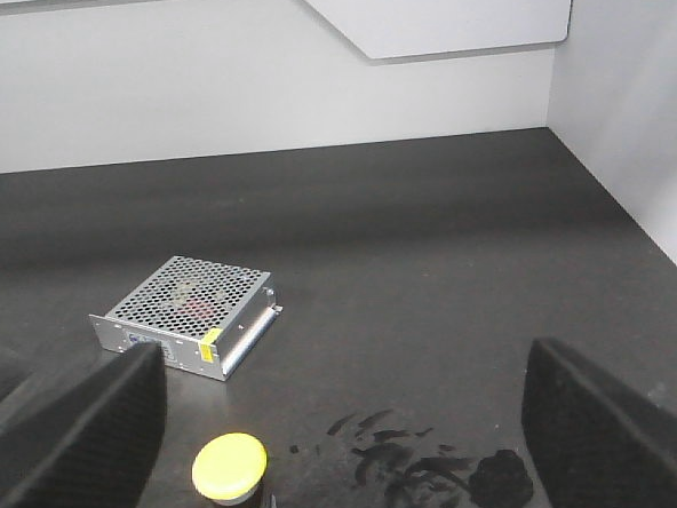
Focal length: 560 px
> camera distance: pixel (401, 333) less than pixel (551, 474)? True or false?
False.
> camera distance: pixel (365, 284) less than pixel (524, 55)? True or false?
True.
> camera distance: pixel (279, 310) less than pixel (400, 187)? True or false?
True.
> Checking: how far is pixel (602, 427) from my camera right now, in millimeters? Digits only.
91
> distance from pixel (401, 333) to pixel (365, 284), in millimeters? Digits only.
81
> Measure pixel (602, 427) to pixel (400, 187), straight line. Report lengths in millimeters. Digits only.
642
